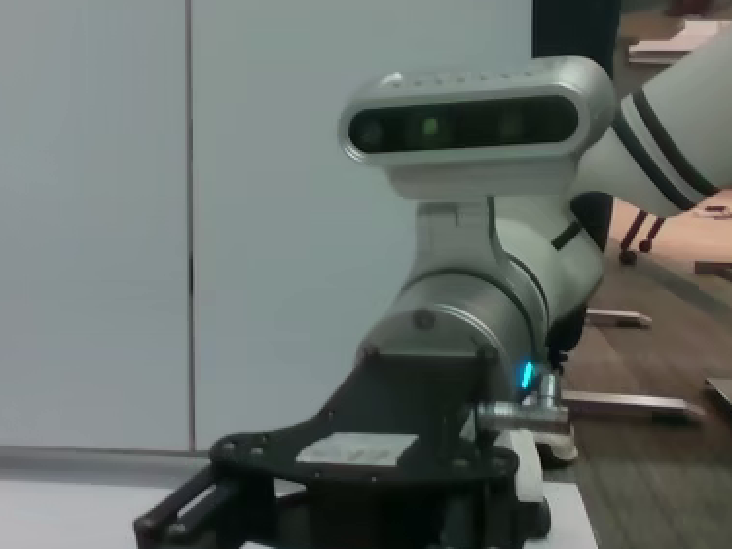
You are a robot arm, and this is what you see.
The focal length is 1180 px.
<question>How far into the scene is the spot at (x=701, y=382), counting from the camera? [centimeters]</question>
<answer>375.0</answer>
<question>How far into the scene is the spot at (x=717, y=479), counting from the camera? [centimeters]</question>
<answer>289.7</answer>
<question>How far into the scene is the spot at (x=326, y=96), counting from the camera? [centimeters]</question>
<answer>127.7</answer>
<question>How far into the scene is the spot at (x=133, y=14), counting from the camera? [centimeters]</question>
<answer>128.3</answer>
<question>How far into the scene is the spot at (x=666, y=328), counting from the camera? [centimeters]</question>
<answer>453.7</answer>
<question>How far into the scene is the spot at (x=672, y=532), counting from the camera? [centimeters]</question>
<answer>255.4</answer>
